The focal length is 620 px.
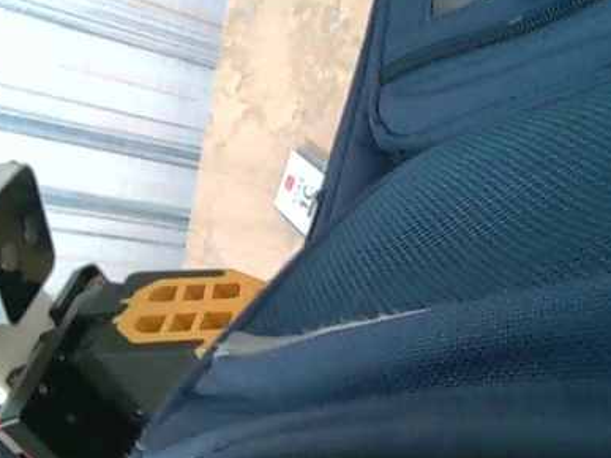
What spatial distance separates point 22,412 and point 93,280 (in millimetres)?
84

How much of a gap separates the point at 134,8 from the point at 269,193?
0.300 metres

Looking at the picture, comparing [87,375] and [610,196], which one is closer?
[610,196]

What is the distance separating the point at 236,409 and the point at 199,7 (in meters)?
0.689

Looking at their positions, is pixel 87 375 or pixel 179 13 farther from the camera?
pixel 179 13

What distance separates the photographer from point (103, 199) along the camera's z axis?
70.2 cm

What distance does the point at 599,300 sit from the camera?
0.071 metres

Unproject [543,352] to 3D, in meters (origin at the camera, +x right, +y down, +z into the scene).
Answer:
(0.028, 0.015, 0.072)

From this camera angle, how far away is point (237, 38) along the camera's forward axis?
25.09 inches

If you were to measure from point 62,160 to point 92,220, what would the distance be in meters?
0.073

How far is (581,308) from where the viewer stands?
71mm

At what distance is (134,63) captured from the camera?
2.288 ft

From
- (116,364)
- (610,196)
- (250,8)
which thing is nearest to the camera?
(610,196)

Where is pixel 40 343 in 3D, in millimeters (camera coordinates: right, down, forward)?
(-92, 40, 210)

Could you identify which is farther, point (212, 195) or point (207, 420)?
point (212, 195)

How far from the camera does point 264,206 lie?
0.542 metres

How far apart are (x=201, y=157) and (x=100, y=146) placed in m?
0.115

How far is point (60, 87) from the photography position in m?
0.663

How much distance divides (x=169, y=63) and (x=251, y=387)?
2.179 feet

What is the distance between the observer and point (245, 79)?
60.6cm

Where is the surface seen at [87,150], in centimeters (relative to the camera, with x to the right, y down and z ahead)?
(-23.9, -8.5, 68.6)

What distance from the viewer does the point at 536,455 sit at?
0.203 feet

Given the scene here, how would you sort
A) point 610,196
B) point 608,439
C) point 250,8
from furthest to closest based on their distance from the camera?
1. point 250,8
2. point 610,196
3. point 608,439
